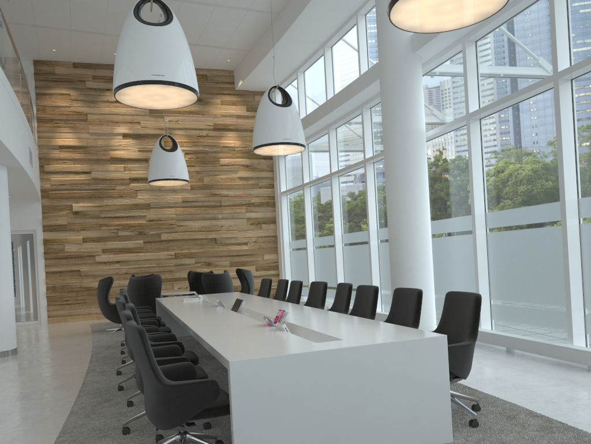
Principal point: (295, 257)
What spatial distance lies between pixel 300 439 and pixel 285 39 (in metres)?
10.1

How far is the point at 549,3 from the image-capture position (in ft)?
18.7

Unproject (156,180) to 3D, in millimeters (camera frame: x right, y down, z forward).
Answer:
(-2923, -1621, 10734)

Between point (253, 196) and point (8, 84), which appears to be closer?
point (8, 84)

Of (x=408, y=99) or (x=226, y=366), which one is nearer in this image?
(x=226, y=366)

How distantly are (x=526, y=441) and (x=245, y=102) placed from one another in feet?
42.2

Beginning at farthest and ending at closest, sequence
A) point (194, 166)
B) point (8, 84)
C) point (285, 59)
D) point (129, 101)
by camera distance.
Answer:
point (194, 166) → point (285, 59) → point (8, 84) → point (129, 101)

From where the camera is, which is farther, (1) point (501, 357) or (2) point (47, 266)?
(2) point (47, 266)

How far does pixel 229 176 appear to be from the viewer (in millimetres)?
14416

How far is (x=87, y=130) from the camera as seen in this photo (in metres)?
13.3

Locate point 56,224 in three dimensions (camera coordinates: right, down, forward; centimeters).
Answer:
(-609, -84, 1307)

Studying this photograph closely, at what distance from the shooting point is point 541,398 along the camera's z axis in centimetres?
440

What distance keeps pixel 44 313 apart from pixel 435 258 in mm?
9912

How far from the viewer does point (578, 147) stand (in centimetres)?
563

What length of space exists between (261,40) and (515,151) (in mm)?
7905

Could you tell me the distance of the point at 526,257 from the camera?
649cm

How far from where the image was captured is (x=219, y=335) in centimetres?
409

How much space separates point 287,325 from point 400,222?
12.2 ft

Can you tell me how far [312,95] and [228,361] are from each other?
426 inches

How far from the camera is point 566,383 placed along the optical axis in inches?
190

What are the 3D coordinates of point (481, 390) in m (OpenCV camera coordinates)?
(1.72, 1.23, 4.74)

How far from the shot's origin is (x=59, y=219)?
1309 centimetres

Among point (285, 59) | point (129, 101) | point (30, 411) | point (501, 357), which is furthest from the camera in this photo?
point (285, 59)
